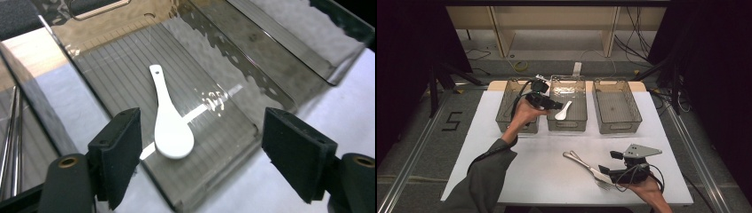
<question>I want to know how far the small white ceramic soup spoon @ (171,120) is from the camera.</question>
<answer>22.5 cm</answer>
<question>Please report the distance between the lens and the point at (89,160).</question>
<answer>6.8 cm</answer>
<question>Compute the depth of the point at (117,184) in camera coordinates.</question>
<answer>7.1 cm</answer>
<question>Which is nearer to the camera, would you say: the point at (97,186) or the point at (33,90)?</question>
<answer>The point at (97,186)</answer>
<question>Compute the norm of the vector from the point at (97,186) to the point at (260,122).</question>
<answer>23.7 cm</answer>
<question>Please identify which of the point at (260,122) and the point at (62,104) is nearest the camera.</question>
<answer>The point at (62,104)</answer>
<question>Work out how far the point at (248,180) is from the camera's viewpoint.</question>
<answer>22.6 cm</answer>
